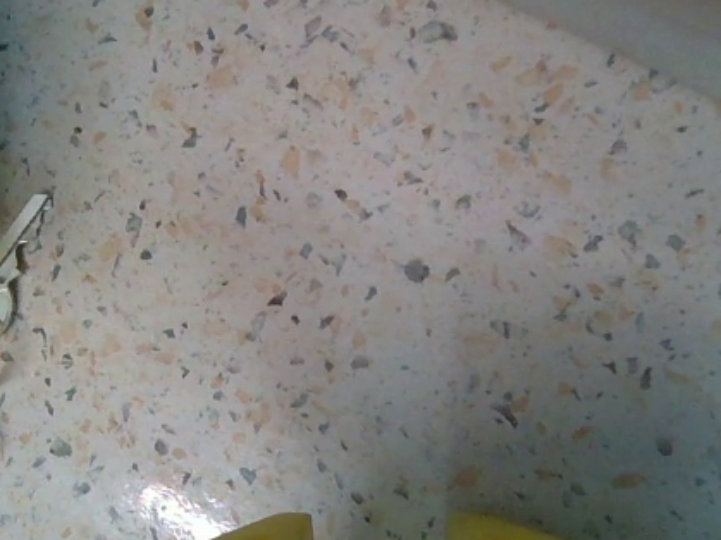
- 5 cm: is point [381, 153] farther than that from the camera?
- yep
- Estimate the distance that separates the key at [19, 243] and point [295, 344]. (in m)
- 0.058 m
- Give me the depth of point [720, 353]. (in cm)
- 8.7 cm
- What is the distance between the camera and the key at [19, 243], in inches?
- 4.9 in
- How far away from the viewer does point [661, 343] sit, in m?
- 0.089 m
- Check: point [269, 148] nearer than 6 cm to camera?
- nope
